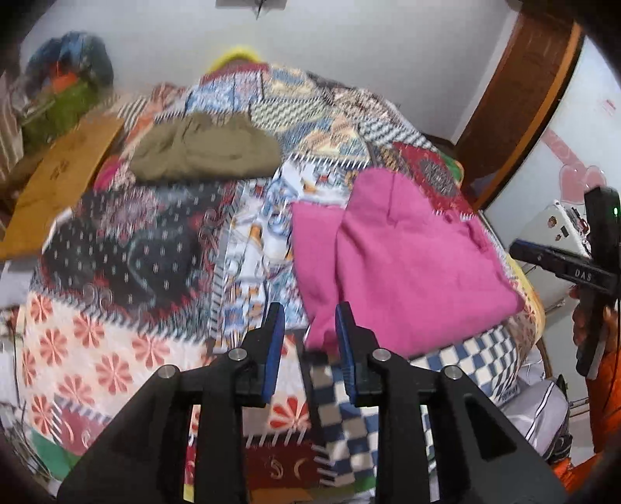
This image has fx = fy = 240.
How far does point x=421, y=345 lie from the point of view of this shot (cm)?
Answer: 15.0 cm.
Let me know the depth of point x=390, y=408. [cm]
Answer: 5.2 cm.
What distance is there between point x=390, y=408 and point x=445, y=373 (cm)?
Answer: 2.6 cm.
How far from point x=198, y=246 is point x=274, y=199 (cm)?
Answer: 11.3 cm.
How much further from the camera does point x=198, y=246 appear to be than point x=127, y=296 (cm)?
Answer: 6.7 cm.
